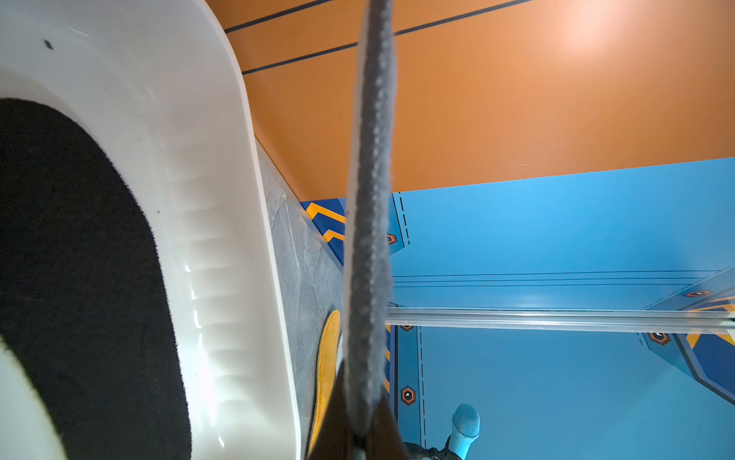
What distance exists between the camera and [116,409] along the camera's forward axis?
0.469 ft

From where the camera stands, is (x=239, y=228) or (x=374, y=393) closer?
(x=374, y=393)

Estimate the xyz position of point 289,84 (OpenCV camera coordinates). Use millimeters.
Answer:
(-74, -140, 273)

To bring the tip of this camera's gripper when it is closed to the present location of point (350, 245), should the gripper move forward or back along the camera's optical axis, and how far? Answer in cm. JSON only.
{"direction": "back", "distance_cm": 1.9}

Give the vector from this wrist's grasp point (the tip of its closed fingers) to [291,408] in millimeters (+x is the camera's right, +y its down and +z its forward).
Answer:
(-57, 93, 120)

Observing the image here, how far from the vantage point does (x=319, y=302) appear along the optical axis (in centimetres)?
45.3

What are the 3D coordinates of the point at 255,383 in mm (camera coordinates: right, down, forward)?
(-87, 124, 216)

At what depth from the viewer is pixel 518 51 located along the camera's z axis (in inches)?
8.97

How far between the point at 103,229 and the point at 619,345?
107.0 cm

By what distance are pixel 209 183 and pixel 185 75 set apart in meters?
0.068

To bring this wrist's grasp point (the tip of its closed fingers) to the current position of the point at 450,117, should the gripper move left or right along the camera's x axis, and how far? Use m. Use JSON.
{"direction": "right", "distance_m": 0.101}

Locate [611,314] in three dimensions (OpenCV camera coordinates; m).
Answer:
(0.705, 0.230, 0.719)

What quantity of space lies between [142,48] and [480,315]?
89.8 cm

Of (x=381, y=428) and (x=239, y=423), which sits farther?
(x=239, y=423)

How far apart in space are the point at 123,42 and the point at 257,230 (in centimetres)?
13.0

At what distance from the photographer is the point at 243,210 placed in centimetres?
19.2

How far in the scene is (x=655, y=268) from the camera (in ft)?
1.714

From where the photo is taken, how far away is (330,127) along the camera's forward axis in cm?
31.1

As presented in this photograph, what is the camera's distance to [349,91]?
27.1 cm

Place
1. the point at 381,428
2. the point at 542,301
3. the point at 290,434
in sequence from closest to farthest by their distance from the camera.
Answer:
the point at 381,428 → the point at 290,434 → the point at 542,301

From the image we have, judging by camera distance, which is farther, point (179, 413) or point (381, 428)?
point (179, 413)

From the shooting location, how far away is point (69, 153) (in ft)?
0.427

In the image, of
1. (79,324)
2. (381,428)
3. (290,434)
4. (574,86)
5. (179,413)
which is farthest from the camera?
(574,86)

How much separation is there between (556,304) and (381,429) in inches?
34.28

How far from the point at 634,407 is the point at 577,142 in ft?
2.466

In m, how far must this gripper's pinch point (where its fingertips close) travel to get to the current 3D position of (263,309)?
0.134

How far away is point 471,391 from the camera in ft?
2.416
